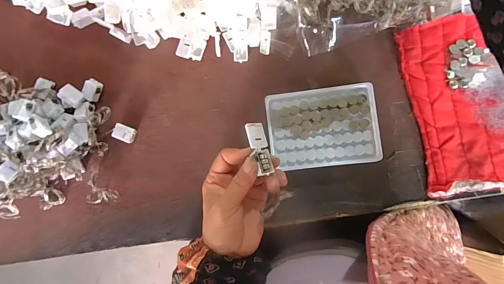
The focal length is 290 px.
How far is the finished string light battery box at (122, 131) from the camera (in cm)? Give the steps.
Endpoints: (112, 128), (135, 137)
Actual size ~ 3.3 cm
Size in pixels = sqrt((135 - 112)**2 + (137 - 128)**2) = 25 px
Depth = focal length * actual size / size in pixels = 290 * 3.3 / 25 = 38.3 cm
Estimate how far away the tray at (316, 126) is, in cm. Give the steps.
Endpoints: (268, 135), (378, 121)
Actual size ~ 13.8 cm
Size in pixels = sqrt((378 - 268)**2 + (135 - 121)**2) = 111 px
Depth = focal length * actual size / size in pixels = 290 * 13.8 / 111 = 36.1 cm
